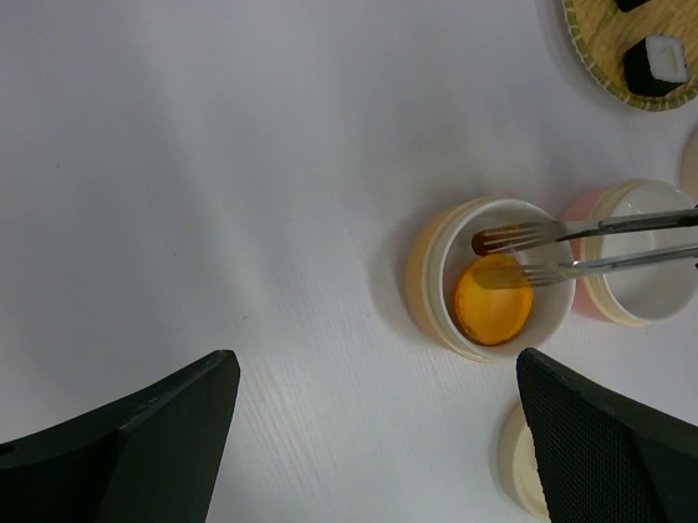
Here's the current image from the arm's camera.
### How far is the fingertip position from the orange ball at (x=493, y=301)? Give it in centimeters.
~21.3 centimeters

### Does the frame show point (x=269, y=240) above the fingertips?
Yes

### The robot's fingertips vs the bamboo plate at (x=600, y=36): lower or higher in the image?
Lower

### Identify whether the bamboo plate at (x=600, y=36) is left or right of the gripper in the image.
Right

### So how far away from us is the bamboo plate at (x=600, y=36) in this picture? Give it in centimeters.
~39.1 centimeters

